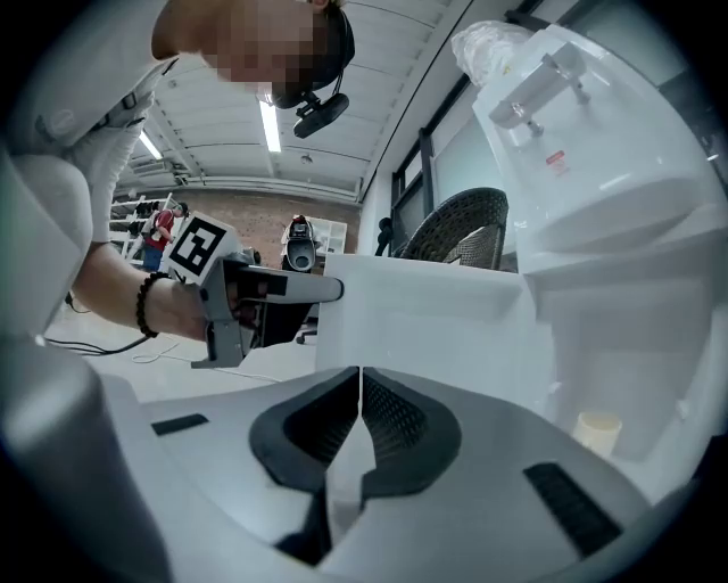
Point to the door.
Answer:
(421, 320)

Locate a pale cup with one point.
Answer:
(598, 430)

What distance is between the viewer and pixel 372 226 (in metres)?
2.488

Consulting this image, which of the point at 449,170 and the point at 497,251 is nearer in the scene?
the point at 497,251

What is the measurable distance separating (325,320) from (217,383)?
27.70 inches

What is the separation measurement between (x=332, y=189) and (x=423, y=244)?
11.090ft

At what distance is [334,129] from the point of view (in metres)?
2.048

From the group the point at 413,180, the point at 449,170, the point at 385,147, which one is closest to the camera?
the point at 449,170

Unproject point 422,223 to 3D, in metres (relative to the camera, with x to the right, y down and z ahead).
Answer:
(0.108, -0.114, 0.293)

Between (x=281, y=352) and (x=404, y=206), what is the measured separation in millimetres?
2329

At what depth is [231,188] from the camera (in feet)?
9.237

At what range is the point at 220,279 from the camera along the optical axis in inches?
5.24

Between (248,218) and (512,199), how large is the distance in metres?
3.995

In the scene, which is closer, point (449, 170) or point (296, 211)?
point (449, 170)

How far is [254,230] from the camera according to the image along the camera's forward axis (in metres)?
3.009

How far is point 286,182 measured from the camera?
286.9cm

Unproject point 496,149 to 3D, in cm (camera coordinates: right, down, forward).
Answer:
(25.6, -26.2, 22.7)

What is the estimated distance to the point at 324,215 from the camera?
3391 millimetres

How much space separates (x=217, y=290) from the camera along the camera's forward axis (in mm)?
133
